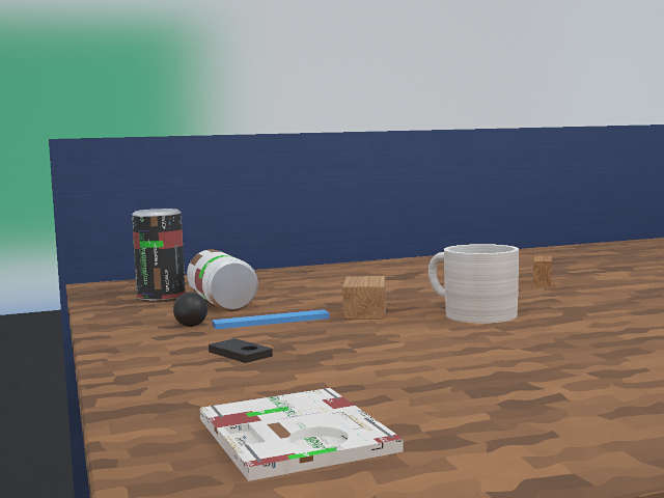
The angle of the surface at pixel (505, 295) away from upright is 2°.
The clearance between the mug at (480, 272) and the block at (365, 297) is 0.054 m.
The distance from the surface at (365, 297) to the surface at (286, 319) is 0.096 m.
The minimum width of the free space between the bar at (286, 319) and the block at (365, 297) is 0.017 m.
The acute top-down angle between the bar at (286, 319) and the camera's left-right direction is 18°.
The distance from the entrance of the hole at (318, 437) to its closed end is 0.007 m.
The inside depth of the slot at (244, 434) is 0.006 m.
